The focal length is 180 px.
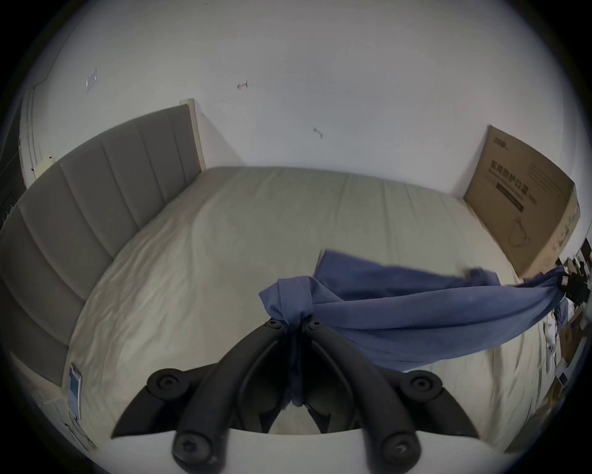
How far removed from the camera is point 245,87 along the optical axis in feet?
1.801

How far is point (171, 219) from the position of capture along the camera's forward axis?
47.8 cm

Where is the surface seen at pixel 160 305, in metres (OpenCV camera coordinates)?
(-0.274, 0.138, 0.267)

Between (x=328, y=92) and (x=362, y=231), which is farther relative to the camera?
(x=328, y=92)

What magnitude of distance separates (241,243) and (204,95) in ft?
2.477

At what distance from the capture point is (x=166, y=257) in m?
0.359

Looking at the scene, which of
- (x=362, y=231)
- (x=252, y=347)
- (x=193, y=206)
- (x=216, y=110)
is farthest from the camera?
(x=216, y=110)

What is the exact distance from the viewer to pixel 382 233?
441 millimetres

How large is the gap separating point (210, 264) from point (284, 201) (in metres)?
0.294

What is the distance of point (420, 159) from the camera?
25.92 inches

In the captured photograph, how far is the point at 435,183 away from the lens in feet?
2.351

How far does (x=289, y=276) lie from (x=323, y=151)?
0.623m

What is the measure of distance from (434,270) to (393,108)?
2.163ft

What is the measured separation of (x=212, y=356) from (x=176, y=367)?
0.243ft

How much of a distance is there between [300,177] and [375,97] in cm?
48.5

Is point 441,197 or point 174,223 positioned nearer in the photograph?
point 174,223

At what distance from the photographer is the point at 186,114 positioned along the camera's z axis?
0.560 metres

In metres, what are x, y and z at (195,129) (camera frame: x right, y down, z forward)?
(-0.495, -0.529, 0.658)

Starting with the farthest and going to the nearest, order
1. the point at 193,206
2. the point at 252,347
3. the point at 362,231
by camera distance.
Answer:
the point at 193,206 > the point at 362,231 > the point at 252,347

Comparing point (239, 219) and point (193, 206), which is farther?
point (193, 206)

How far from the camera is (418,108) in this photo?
499 millimetres

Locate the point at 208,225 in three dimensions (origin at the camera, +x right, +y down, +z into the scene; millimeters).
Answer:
(-246, -35, 451)

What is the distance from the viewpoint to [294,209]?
51.0 cm
